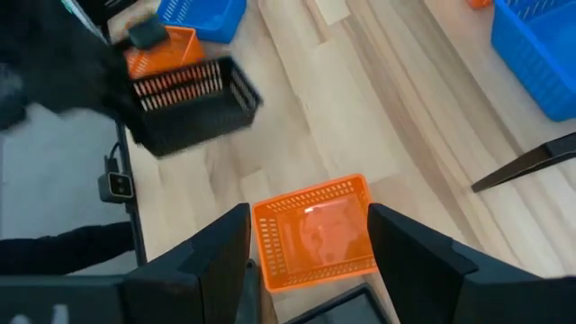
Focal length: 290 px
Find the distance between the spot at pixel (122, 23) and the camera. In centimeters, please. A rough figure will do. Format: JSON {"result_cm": 65}
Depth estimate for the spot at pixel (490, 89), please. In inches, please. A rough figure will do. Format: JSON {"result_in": 15}
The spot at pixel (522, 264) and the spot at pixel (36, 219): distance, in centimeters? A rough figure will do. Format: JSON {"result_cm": 221}
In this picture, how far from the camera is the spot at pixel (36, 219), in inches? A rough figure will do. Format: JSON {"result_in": 66}
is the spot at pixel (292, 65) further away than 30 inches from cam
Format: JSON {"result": false}
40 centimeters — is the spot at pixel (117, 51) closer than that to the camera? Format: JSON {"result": true}
